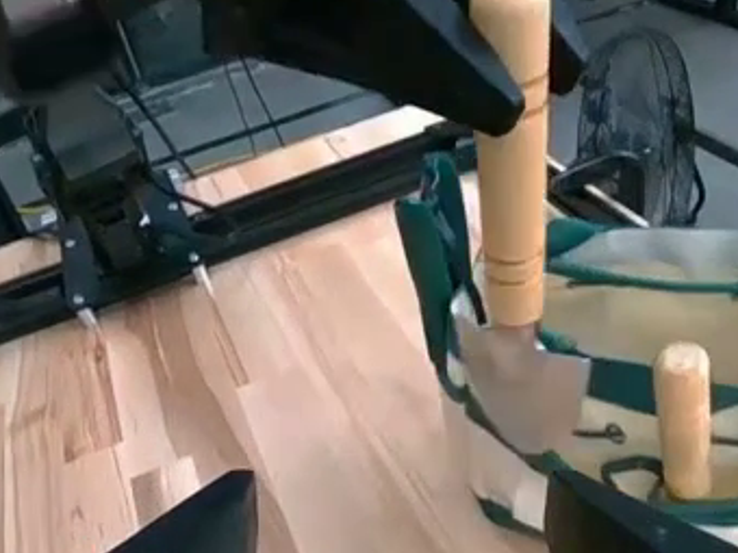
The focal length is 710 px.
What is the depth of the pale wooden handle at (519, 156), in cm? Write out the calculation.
Real size ≈ 1.6 cm
Edge pixels: (478, 156), (545, 156)
Size in pixels = 545 - 478 = 67 px
Distance = focal length × real size / size in pixels = 710 × 1.6 / 67 = 17.0 cm
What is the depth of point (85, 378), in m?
0.571
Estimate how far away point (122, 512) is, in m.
0.461
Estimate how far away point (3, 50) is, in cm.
14.3
